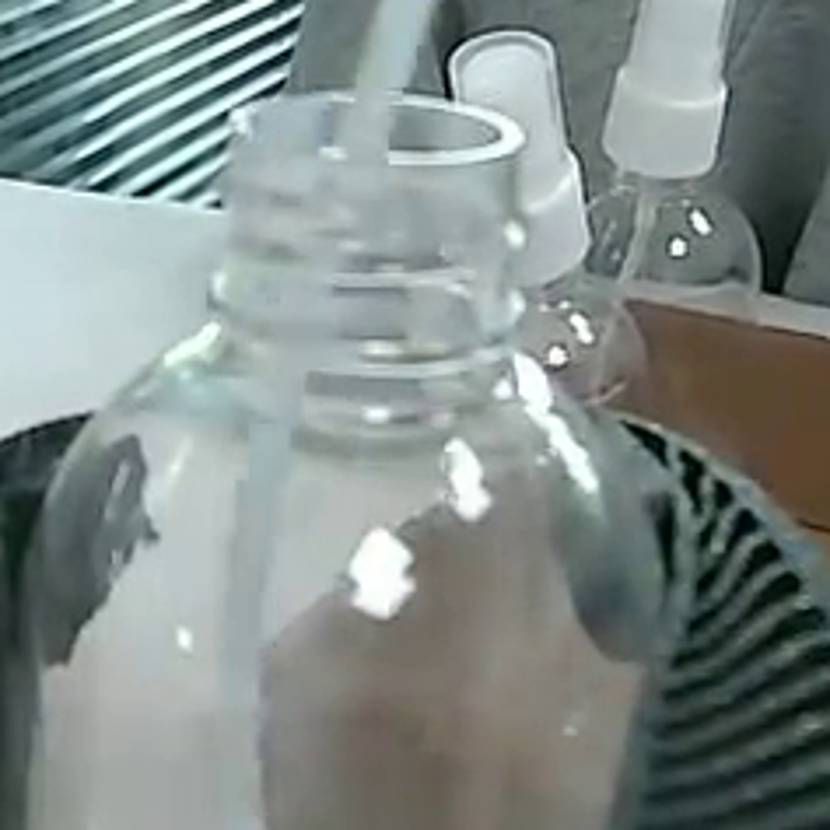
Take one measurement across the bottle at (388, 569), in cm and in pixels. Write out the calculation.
True size ≈ 4.3 cm
Edge pixels: (29, 569), (660, 569)
Size in pixels = 660 − 29 = 631 px
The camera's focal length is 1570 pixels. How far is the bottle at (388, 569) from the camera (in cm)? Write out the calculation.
Distance from the camera = focal length × true size ÷ size in pixels = 1570 × 4.3 ÷ 631 = 10.7 cm
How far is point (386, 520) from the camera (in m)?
0.103
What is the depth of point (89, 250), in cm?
62.0
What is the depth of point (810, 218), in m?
0.557
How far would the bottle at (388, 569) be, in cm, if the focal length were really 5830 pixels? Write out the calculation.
Distance from the camera = focal length × true size ÷ size in pixels = 5830 × 4.3 ÷ 631 = 39.7 cm
